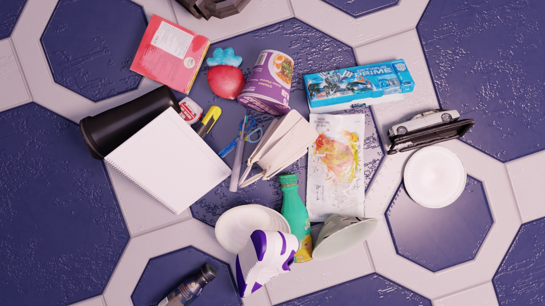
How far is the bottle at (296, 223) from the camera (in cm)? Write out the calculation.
Edges: (283, 174), (308, 261)
Physical span across the view: about 21.7 cm
Span in the image = sqrt((308 - 283)^2 + (261 - 174)^2) = 91 px
Focal length: about 390 px
Depth = focal length * physical span / span in the image = 390 * 21.7 / 91 = 93.0 cm
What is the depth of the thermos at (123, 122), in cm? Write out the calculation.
Edges: (85, 142), (175, 97)
Physical span across the view: about 23.3 cm
Span in the image = sqrt((175 - 85)^2 + (142 - 97)^2) = 101 px
Depth = focal length * physical span / span in the image = 390 * 23.3 / 101 = 90.0 cm
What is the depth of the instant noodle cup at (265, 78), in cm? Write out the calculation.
Edges: (265, 49), (265, 113)
Physical span across the view: about 14.7 cm
Span in the image = 113 - 49 = 64 px
Depth = focal length * physical span / span in the image = 390 * 14.7 / 64 = 89.6 cm
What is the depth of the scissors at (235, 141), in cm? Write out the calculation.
Edges: (251, 117), (222, 158)
Physical span across the view: about 12.2 cm
Span in the image = sqrt((251 - 222)^2 + (158 - 117)^2) = 50 px
Depth = focal length * physical span / span in the image = 390 * 12.2 / 50 = 95.2 cm
